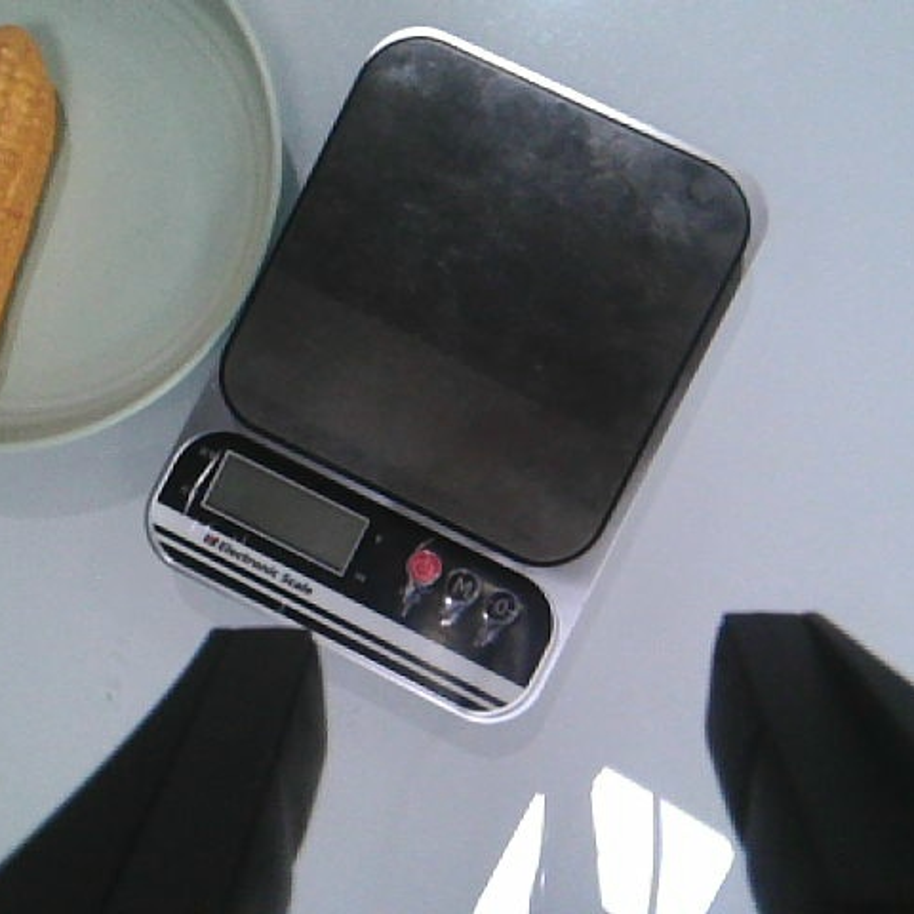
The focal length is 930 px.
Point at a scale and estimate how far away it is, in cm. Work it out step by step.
Pixel: (484, 309)
Edges: (259, 276), (643, 465)
Size in the image = sqrt((643 - 259)**2 + (465 - 276)**2) = 428 px
Physical size ~ 13.9 cm
Depth = focal length * physical size / size in the image = 930 * 13.9 / 428 = 30.2 cm
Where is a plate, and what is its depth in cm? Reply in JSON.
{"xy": [153, 227], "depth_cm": 34.0}
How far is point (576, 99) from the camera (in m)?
0.303
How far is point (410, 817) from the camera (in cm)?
33.3
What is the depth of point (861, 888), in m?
0.071
